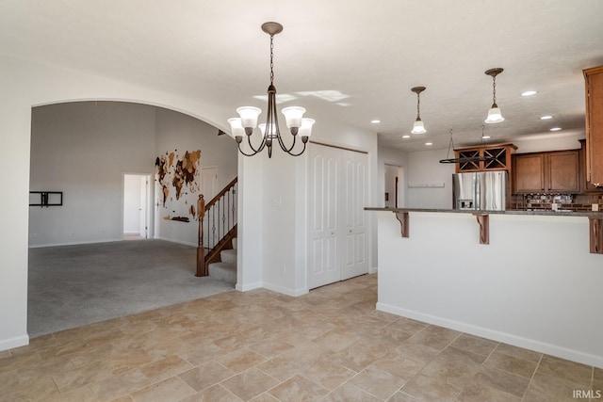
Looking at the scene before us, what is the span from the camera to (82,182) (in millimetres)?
9203

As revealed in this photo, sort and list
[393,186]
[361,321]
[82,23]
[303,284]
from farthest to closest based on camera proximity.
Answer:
[393,186], [303,284], [361,321], [82,23]

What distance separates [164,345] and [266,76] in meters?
2.77

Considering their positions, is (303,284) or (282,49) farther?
(303,284)

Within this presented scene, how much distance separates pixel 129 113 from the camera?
9992mm

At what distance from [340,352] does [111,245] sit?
8.23m

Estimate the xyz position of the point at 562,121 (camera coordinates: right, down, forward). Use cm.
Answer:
(417, -127, 529)

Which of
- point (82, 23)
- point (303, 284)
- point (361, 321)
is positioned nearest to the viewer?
point (82, 23)

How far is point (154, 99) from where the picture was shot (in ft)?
12.6

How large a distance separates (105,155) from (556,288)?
10.6 metres

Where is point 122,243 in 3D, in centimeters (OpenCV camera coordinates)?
(-510, 120, 938)

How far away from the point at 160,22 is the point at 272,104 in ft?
3.17

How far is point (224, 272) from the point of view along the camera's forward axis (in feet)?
17.7

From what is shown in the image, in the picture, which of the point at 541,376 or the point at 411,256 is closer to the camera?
the point at 541,376

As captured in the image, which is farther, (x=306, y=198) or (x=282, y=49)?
(x=306, y=198)

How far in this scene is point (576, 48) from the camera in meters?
2.73

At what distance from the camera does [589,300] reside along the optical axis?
2.73m

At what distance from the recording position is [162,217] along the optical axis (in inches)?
410

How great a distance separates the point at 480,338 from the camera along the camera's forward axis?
3197mm

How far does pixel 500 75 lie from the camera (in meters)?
3.35

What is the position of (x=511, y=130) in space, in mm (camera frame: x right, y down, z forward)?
(3751, -1264, 5914)

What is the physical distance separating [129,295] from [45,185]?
20.2 ft

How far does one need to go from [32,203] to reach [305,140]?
8889 millimetres
